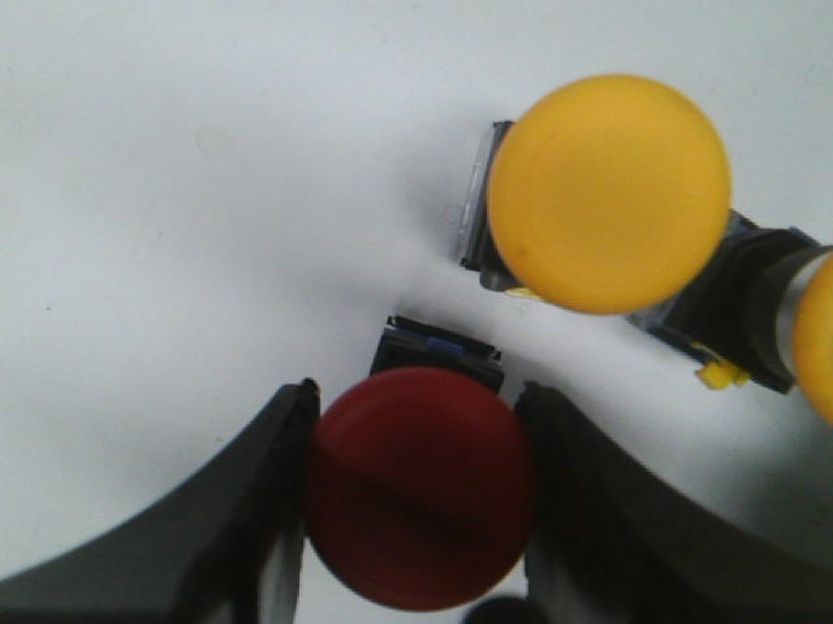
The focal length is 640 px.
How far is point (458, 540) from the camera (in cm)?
10.2
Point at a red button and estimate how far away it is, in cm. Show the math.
Location: (419, 489)
Endpoints: (307, 480), (532, 498)
Size in pixels = √((532 - 307)² + (498 - 480)²) = 226 px
Physical size ≈ 3.7 cm
Distance = focal length × physical size / size in pixels = 640 × 3.7 / 226 = 10.5 cm
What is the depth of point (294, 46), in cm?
17.0
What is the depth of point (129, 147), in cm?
17.0
